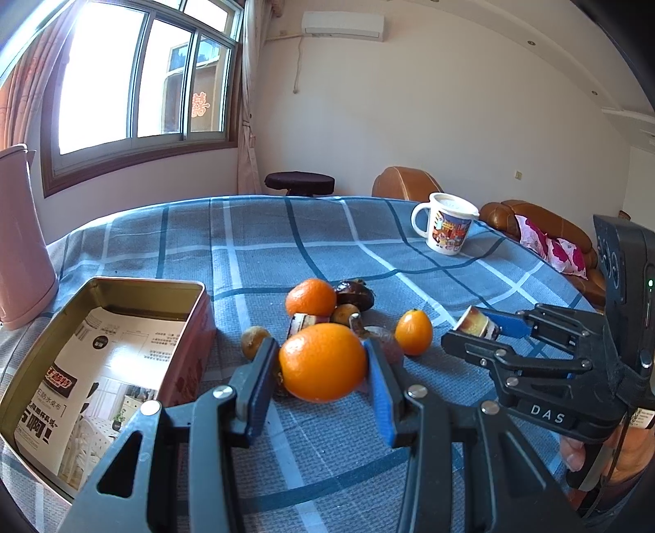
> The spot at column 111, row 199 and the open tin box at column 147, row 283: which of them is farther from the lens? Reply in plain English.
The spot at column 111, row 199 is farther.
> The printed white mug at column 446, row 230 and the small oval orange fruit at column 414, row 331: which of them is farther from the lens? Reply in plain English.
The printed white mug is farther.
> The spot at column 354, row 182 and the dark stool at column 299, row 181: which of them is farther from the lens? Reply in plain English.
The spot at column 354, row 182 is farther.
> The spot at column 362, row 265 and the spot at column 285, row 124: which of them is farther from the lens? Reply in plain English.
The spot at column 285, row 124 is farther.
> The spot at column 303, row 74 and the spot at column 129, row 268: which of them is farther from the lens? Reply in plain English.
The spot at column 303, row 74 is farther.
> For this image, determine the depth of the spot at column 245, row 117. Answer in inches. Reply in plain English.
74 in from the camera.
